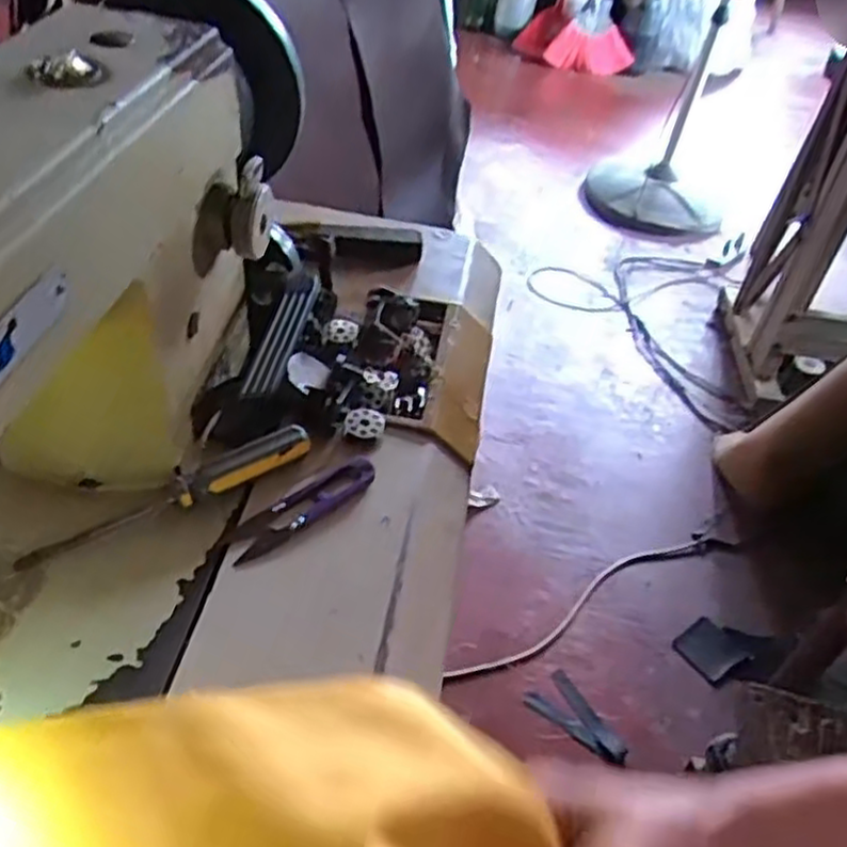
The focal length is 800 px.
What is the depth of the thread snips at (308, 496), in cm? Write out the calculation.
Opposite edges: (233, 563), (375, 475)
Physical size parallel to the image plane ~ 9.5 cm
Size in pixels = sqrt((375 - 233)**2 + (563 - 475)**2) = 167 px
Depth = focal length * physical size / size in pixels = 800 * 9.5 / 167 = 45.5 cm
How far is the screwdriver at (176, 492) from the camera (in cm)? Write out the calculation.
Opposite edges: (14, 562), (310, 436)
Physical size parallel to the image plane ~ 17.9 cm
Size in pixels = sqrt((310 - 14)**2 + (562 - 436)**2) = 322 px
Depth = focal length * physical size / size in pixels = 800 * 17.9 / 322 = 44.5 cm
